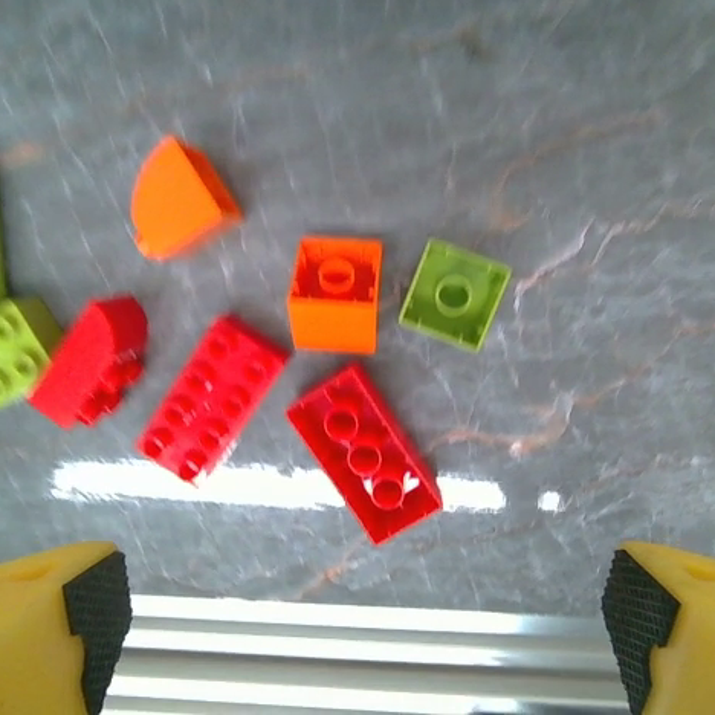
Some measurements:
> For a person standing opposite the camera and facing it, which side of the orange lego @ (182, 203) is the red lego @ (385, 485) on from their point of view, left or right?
left
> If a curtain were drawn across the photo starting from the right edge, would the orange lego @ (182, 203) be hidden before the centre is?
no
